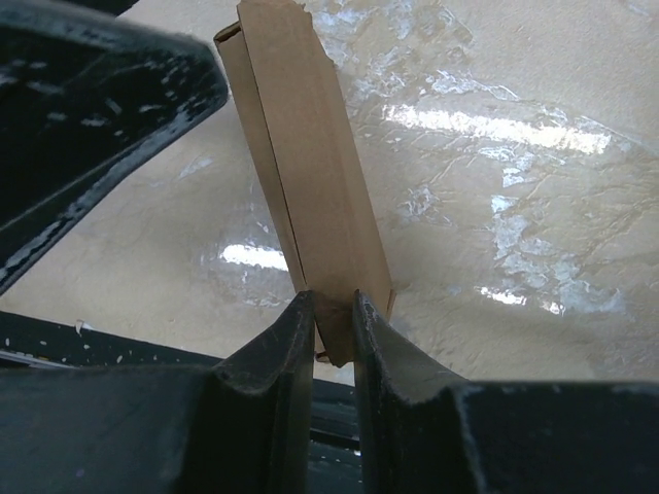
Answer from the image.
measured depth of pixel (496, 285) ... 227 mm.
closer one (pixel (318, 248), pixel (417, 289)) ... Pixel (318, 248).
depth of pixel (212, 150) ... 239 mm.
